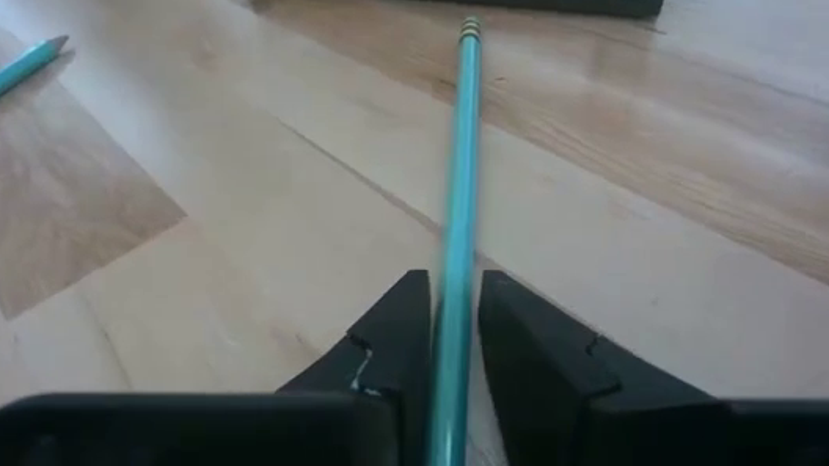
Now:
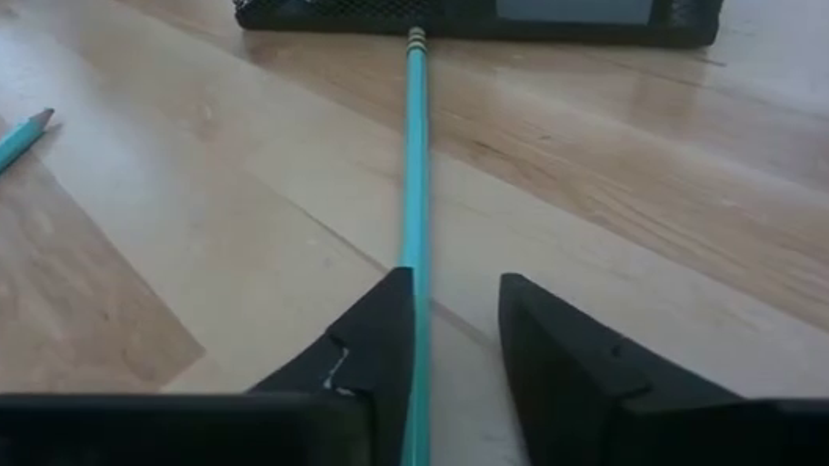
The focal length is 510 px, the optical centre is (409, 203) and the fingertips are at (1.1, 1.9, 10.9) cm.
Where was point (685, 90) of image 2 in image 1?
[637, 54]
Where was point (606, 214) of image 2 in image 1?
[541, 136]
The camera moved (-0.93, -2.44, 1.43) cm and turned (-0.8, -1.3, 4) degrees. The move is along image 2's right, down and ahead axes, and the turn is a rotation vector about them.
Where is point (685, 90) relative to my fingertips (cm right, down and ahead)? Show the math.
Same point in image 1: (637, 54)
Lens distortion: small
With the camera's turn undone = (637, 54) rotated by (0.8, 1.3, -4) degrees = (641, 28)
Parallax in y = 28 − 90 = -62 px
Pixels from centre = 28 − 203 = -175 px
Depth = (focal length × move down − pixels from centre × move ahead) ÷ parallax = (510 × (-2.44) − (-175) × 1.43) ÷ (-62) = (-1244.4 − (-250.25)) ÷ (-62) = -994.15 ÷ (-62) = 16.0 cm
Right of the camera = (x − centre x) × depth ÷ focal length = (685 − 409) × 16.0 ÷ 510 = 8.7 cm
Down from the camera = (y − centre y) × depth ÷ focal length = (90 − 203) × 16.0 ÷ 510 = -3.5 cm
Offset = (right, down, depth) − fingertips = (8.7, -3.5, 16.0) − (1.1, 1.9, 10.9) = (7.6, -5.4, 5.1) cm
Would closing now pinch that exact spot? no
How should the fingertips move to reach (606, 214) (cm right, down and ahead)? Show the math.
Same point in image 1: (541, 136)
Lens distortion: small
With the camera's turn undone = (541, 136) rotated by (0.8, 1.3, -4) degrees = (548, 119)
Parallax in y = 119 − 214 = -95 px
Pixels from centre = 119 − 203 = -84 px
Depth = (focal length × move down − pixels from centre × move ahead) ÷ parallax = (510 × (-2.44) − (-84) × 1.43) ÷ (-95) = (-1244.4 − (-120.12)) ÷ (-95) = -1124.28 ÷ (-95) = 11.8 cm
Right of the camera = (x − centre x) × depth ÷ focal length = (606 − 409) × 11.8 ÷ 510 = 4.6 cm
Down from the camera = (y − centre y) × depth ÷ focal length = (214 − 203) × 11.8 ÷ 510 = 0.3 cm
Offset = (right, down, depth) − fingertips = (4.6, 0.3, 11.8) − (1.1, 1.9, 10.9) = (3.5, -1.6, 0.9) cm
Would closing now pinch that exact spot? maybe
